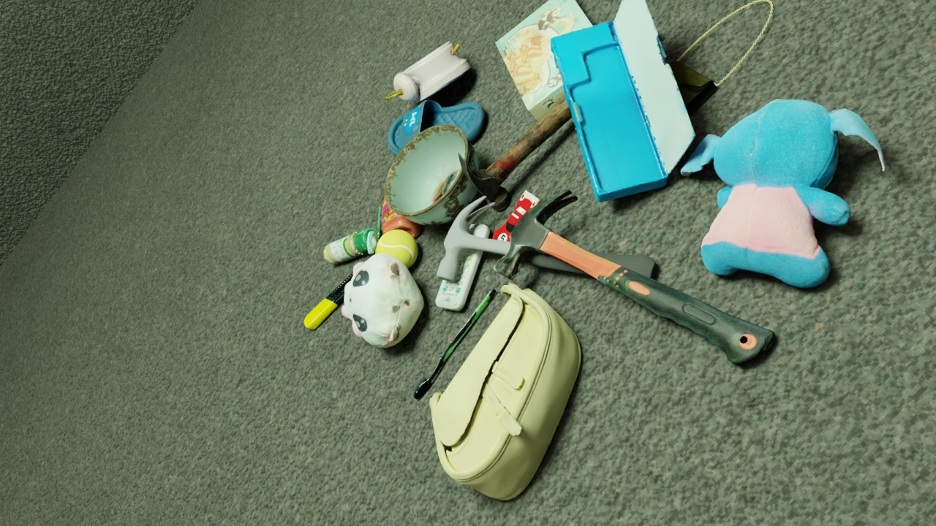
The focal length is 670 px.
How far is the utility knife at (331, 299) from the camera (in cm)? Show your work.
Opposite edges: (352, 276), (304, 326)
Physical span across the view ≈ 11.7 cm
Apparent span = √((352 - 304)² + (326 - 276)²) = 69 px
Depth = focal length × physical span / apparent span = 670 × 11.7 / 69 = 113.6 cm
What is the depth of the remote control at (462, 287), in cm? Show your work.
Opposite edges: (479, 224), (447, 310)
Physical span across the view ≈ 13.2 cm
Apparent span = √((479 - 447)² + (310 - 224)²) = 92 px
Depth = focal length × physical span / apparent span = 670 × 13.2 / 92 = 96.1 cm
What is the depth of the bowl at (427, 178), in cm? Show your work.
Opposite edges: (433, 125), (432, 224)
Physical span across the view ≈ 15.2 cm
Apparent span = √((433 - 432)² + (224 - 125)²) = 99 px
Depth = focal length × physical span / apparent span = 670 × 15.2 / 99 = 102.9 cm
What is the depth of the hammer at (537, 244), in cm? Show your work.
Opposite edges: (438, 267), (654, 263)
Physical span across the view ≈ 28.1 cm
Apparent span = √((654 - 438)² + (267 - 263)²) = 216 px
Depth = focal length × physical span / apparent span = 670 × 28.1 / 216 = 87.2 cm
